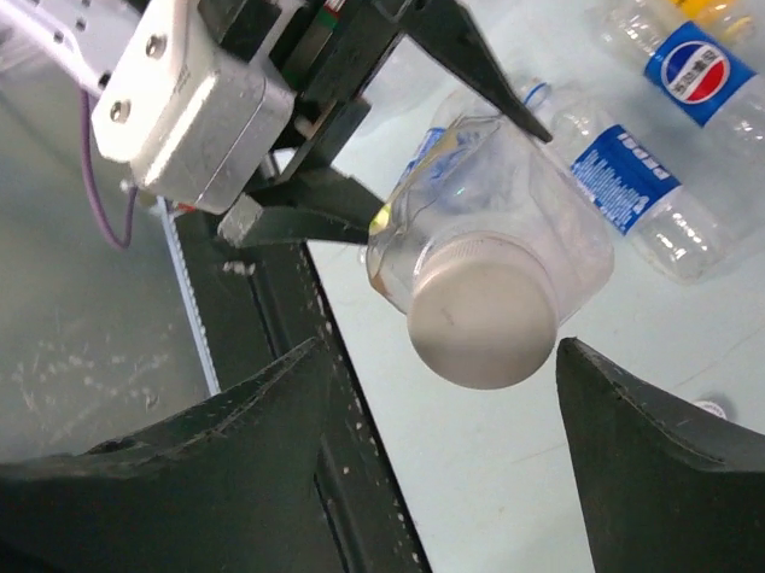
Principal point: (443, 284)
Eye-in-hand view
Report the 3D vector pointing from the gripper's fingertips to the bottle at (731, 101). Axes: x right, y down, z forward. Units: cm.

24.5, -17.3, 28.8

